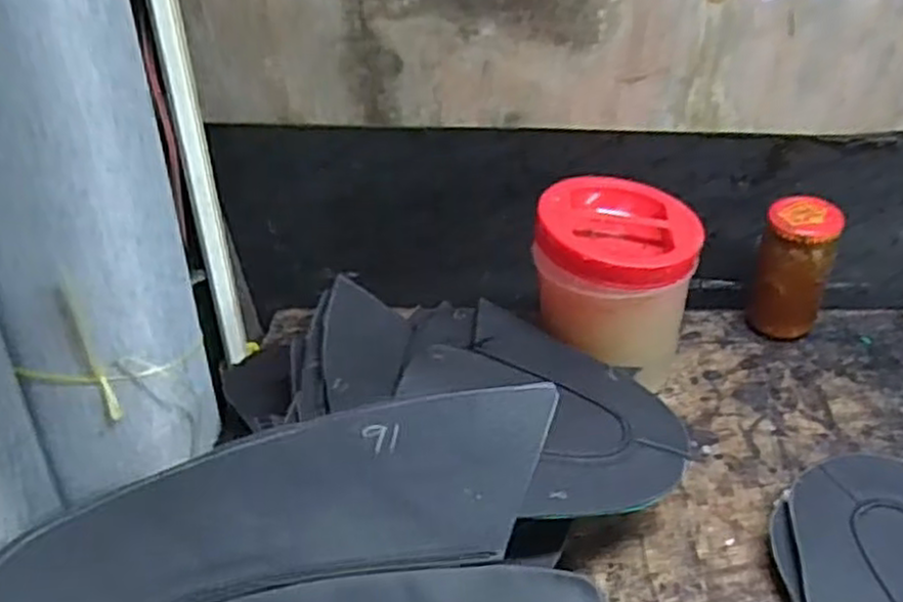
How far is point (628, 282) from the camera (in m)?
0.53
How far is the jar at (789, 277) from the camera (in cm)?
66.2
